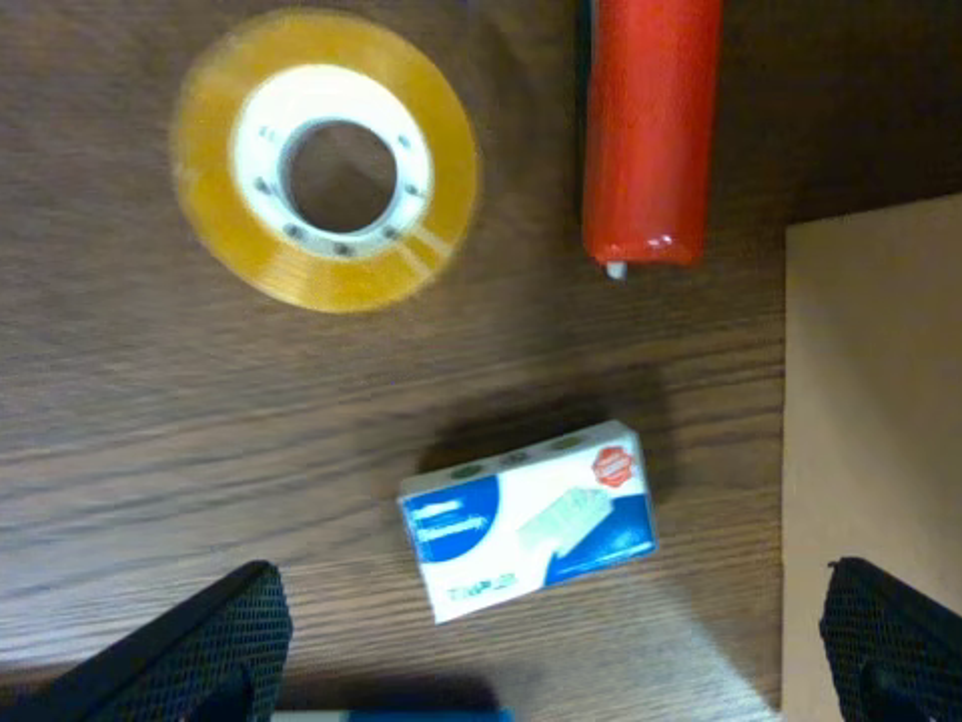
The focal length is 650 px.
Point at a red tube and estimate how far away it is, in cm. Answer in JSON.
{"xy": [650, 107], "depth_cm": 11.9}
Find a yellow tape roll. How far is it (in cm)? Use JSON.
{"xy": [311, 69], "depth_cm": 12.1}
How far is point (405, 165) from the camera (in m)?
0.13
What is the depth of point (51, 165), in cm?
13.0
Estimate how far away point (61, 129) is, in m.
0.13
